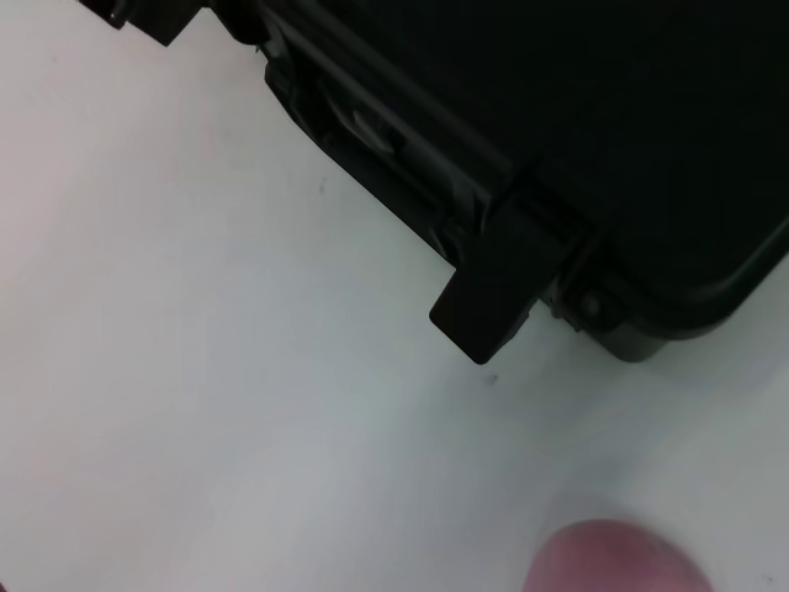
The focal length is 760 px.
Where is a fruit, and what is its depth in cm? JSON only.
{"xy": [617, 561], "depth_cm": 27.8}
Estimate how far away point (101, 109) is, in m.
0.392
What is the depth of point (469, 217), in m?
0.265
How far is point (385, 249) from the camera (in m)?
0.342
